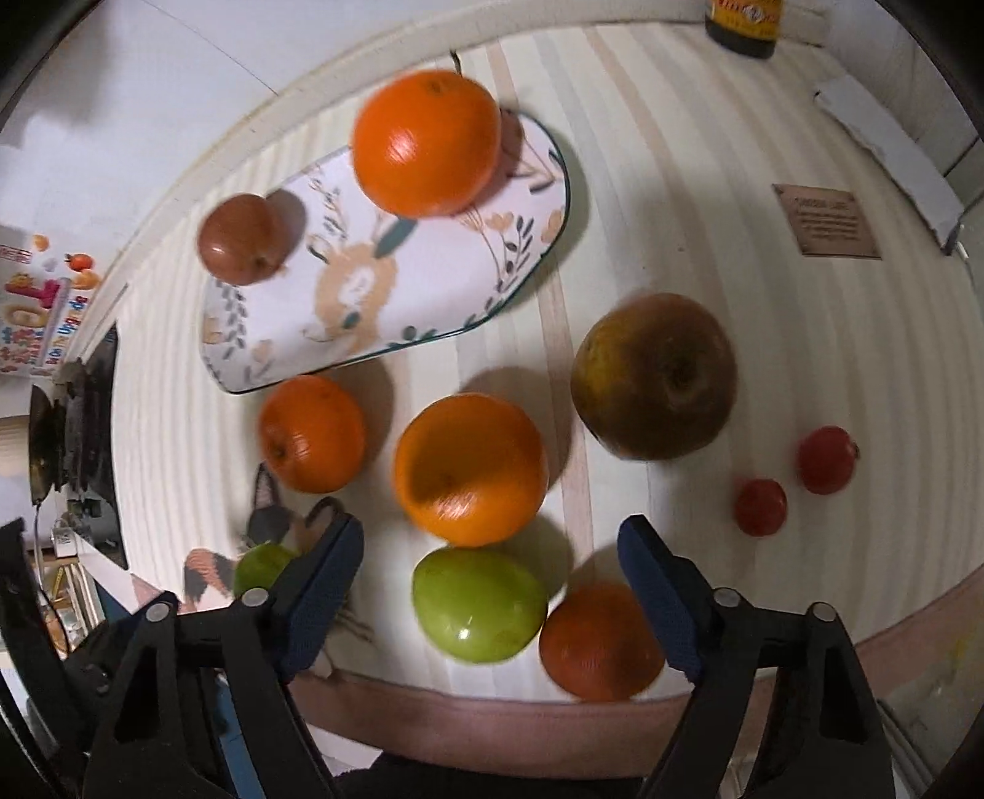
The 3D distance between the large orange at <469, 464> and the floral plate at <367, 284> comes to 130 mm.
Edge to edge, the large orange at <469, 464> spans 61 mm.
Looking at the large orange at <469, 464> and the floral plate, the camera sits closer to the large orange.
